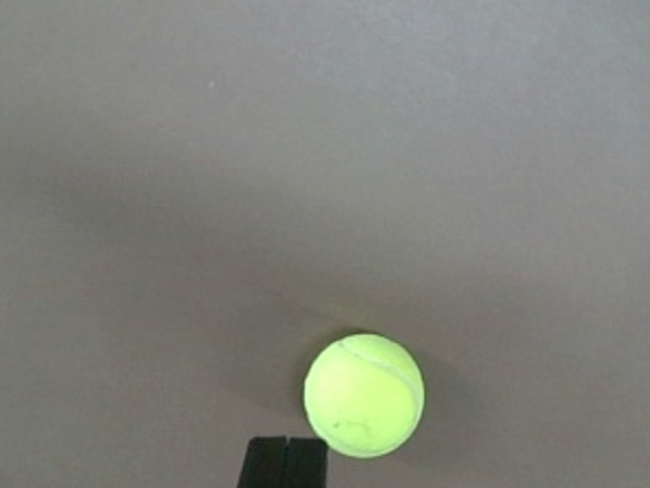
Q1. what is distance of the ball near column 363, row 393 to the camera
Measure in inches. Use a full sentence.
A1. The ball near column 363, row 393 sits 17.6 in from the camera.

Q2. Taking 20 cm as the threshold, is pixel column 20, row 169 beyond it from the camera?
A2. yes

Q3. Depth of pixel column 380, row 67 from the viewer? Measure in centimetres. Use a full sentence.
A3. Relative to the camera, pixel column 380, row 67 sits at a depth of 42.9 cm.

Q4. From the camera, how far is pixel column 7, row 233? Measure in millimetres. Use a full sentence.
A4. Relative to the camera, pixel column 7, row 233 sits at a depth of 456 mm.

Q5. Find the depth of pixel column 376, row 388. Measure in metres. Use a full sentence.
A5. Looking through the camera, pixel column 376, row 388 is about 0.447 m away.

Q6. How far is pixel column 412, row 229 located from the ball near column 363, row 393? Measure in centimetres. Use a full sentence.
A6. Between pixel column 412, row 229 and the ball near column 363, row 393, the distance is 9.1 cm.

